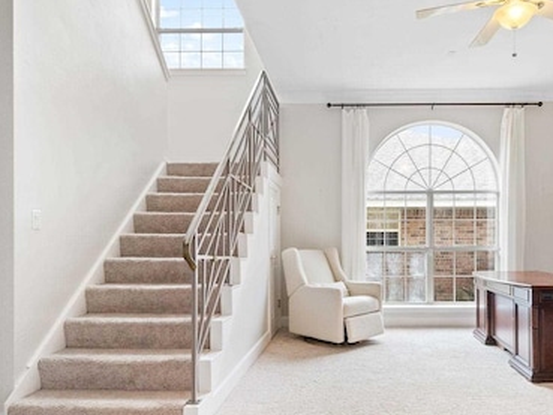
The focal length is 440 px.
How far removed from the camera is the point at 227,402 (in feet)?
9.29

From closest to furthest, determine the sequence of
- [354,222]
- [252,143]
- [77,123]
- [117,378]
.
[117,378] → [77,123] → [252,143] → [354,222]

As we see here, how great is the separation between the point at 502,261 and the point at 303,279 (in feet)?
8.44

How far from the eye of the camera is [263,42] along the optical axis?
14.4 ft

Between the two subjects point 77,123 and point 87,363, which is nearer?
point 87,363

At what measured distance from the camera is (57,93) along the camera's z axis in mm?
3240

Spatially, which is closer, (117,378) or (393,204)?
(117,378)

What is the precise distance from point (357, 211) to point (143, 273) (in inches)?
106

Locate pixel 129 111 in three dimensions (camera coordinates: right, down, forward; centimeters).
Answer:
(-130, -86, 436)

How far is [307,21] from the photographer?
3.88m

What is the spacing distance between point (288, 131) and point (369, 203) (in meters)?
1.38

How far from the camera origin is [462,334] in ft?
15.1

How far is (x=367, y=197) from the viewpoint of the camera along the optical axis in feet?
18.4

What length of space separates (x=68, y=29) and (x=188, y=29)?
136 inches

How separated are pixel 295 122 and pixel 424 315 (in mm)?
2909

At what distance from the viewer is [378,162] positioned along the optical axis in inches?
222

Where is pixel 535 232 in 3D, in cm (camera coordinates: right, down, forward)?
(325, 31, 509)

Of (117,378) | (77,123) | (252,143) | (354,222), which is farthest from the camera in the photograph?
(354,222)

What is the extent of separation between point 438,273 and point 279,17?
353 cm

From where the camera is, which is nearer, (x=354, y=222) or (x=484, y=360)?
(x=484, y=360)

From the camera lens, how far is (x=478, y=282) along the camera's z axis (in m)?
4.51

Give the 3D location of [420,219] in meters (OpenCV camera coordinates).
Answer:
(1.89, 0.16, 5.53)

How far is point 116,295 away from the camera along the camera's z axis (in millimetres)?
3377
